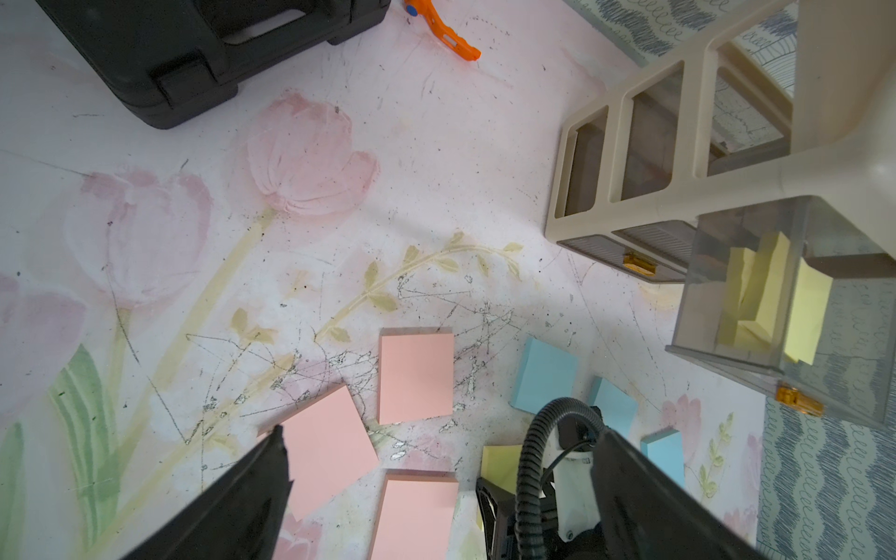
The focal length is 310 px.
1. How big is the sideways gap from the hand to the black case at pixel (154, 47), and which way?
(1) left by 178 millimetres
(2) right by 178 millimetres
1
2. Compared with the jaws, is the pink note at pixel (415, 356) on the left or the right?
(1) right
(2) left
2
3. the move, not forward, that aims the claw at the orange lever at pixel (440, 26)?
(1) left by 2 millimetres; up by 155 millimetres
(2) left by 2 millimetres; down by 155 millimetres
1
4. Which direction along the image's vertical axis must the gripper shift to point at the black case at pixel (154, 47)?
(1) down
(2) up
2
5. Distance from the jaw tips to the black case at pixel (154, 47) along the approach axis?
(1) 651 millimetres
(2) 415 millimetres
(3) 265 millimetres
(4) 169 millimetres
4
